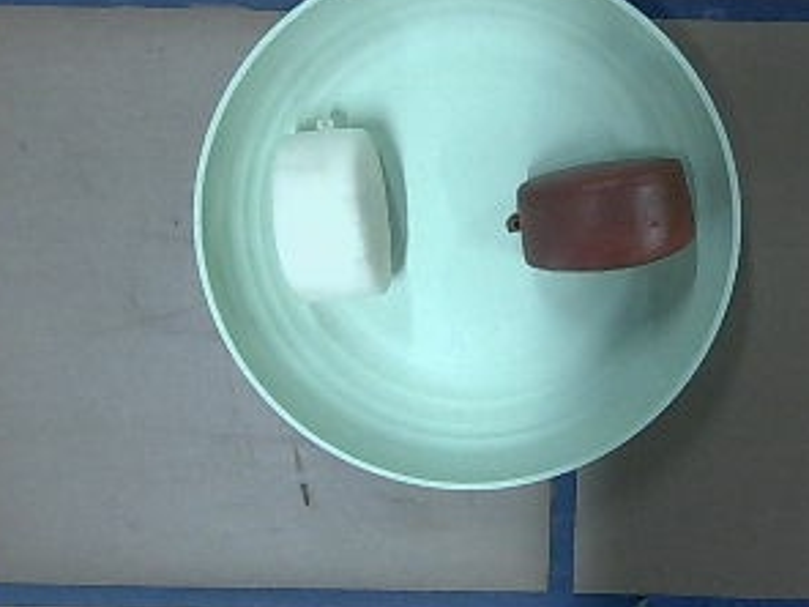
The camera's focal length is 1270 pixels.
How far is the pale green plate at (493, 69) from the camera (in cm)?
46.2
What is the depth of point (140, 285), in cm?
49.1
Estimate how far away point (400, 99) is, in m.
0.47
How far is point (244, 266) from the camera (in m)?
0.47
